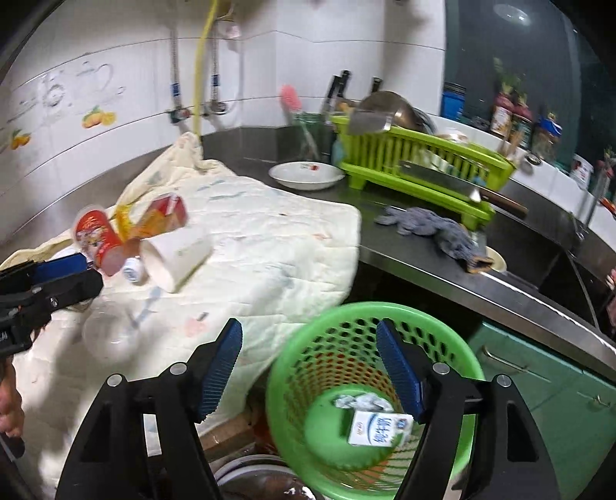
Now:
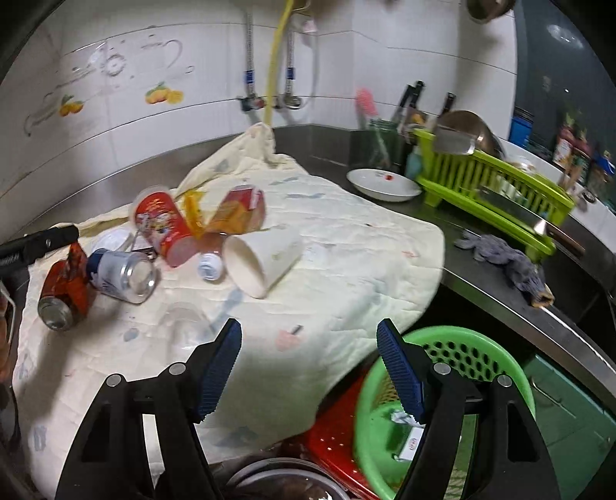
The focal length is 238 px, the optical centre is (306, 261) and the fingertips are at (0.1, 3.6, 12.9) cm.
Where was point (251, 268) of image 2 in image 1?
[165, 267]
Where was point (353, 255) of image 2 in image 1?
[262, 244]
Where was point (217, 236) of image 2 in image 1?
[136, 242]
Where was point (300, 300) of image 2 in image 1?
[208, 291]
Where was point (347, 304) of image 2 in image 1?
[252, 290]
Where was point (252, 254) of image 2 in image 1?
[158, 254]
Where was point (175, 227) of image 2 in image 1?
[106, 239]
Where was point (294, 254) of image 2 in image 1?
[203, 249]
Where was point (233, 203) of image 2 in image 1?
[152, 211]
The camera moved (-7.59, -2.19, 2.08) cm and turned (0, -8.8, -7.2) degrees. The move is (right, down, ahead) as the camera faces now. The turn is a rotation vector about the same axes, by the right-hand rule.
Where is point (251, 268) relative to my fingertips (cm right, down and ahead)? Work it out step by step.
In image 1: (165, 267)
Lens distortion: too large to triangulate
Depth ≈ 28.5 cm
Right of the camera = (x − centre x) × depth / focal length = (251 − 306) × 28.5 / 238 = -6.6 cm
Down from the camera = (y − centre y) × depth / focal length = (268 − 261) × 28.5 / 238 = 0.8 cm
From the fingertips = (right, down, depth) − fingertips = (-6.6, 0.8, 28.5) − (0.1, 3.6, 12.9) = (-6.7, -2.8, 15.6) cm
Between the fingers? no
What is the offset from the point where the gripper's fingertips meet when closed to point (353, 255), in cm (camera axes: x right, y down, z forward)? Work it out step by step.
In image 1: (262, 244)
Lens distortion: small
Corrected for the turn = (262, 244) rotated by (0, 8.8, 7.2) degrees = (301, 241)
Disparity in x = 301 − 353 = -52 px
Pixels from centre = 301 − 306 = -5 px
Depth = (focal length × move right − pixels from centre × move ahead) / disparity = (238 × (-7.59) − (-5) × 2.08) / (-52) = (-1806.42 − (-10.4)) / (-52) = -1796.02 / (-52) = 34.5 cm
Right of the camera = (x − centre x) × depth / focal length = (353 − 306) × 34.5 / 238 = 6.8 cm
Down from the camera = (y − centre y) × depth / focal length = (255 − 261) × 34.5 / 238 = -0.9 cm
From the fingertips = (right, down, depth) − fingertips = (6.8, -0.9, 34.5) − (0.1, 3.6, 12.9) = (6.7, -4.5, 21.6) cm
Between the fingers? no
